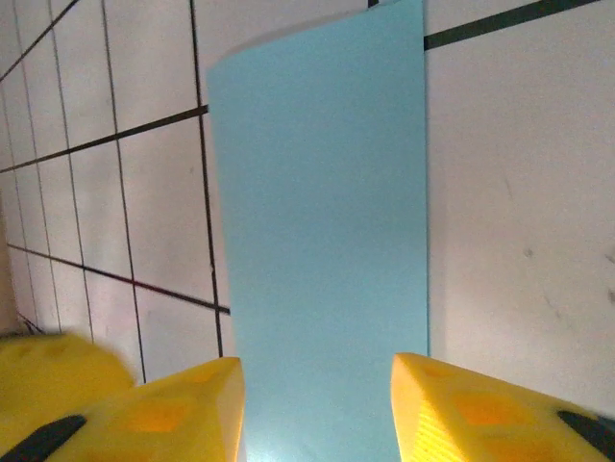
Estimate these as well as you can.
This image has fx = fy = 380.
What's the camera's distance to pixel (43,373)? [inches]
I'd say 5.1 in.
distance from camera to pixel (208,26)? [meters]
Around 0.174 m.
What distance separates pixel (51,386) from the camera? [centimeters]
It's about 12.9 cm away.
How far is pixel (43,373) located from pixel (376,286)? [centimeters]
approx 11.8 cm
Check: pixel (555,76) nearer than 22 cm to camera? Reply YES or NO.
YES.
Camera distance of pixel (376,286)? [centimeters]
It's about 13.1 cm away.
